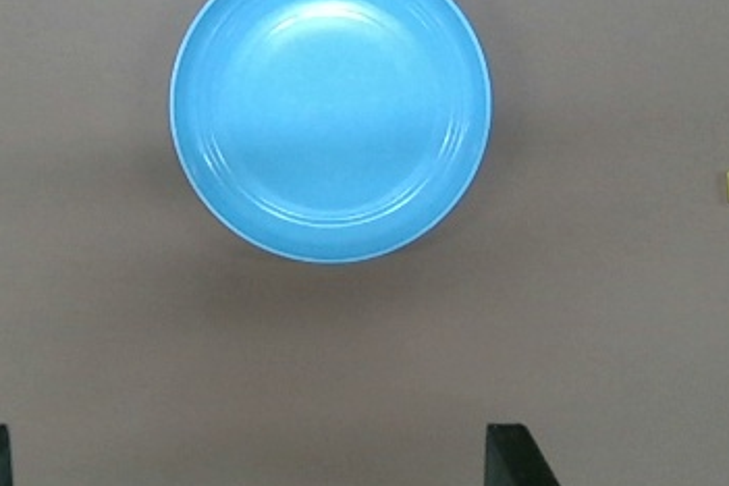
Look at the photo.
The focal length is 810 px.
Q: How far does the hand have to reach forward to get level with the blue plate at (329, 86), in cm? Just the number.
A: 35.6
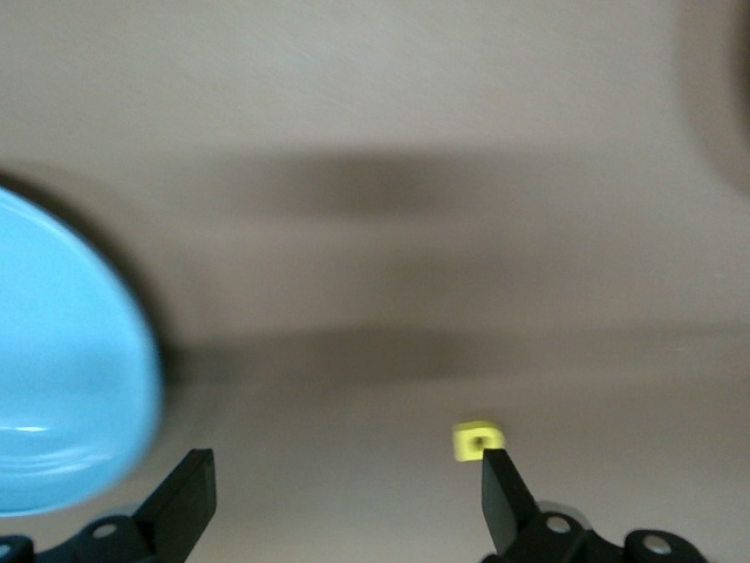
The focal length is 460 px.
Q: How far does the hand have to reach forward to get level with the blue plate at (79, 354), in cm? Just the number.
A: 8.3
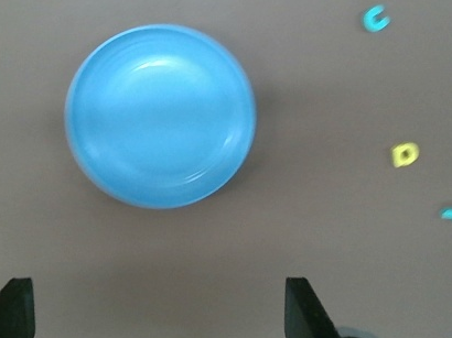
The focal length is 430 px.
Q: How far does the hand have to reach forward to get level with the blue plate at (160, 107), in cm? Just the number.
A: 31.1
